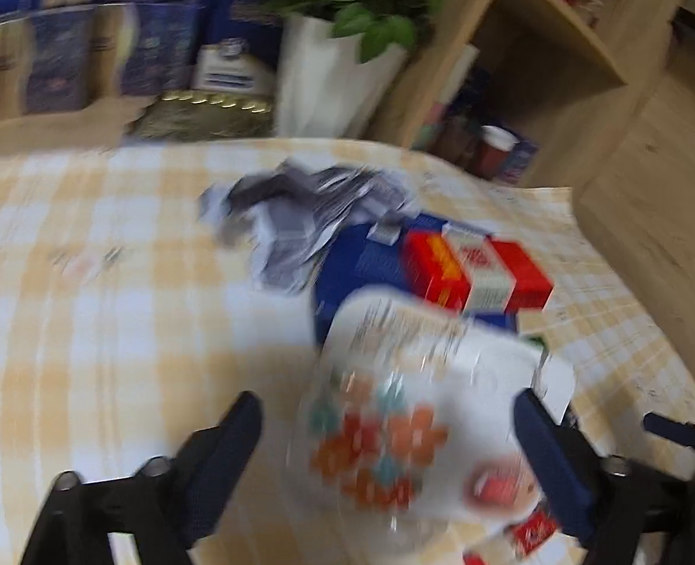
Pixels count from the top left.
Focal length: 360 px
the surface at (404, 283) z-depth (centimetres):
24
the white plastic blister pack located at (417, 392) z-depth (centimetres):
17
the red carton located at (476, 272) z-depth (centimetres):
20
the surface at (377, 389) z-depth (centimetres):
17
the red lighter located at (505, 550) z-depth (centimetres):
16
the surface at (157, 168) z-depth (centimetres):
30
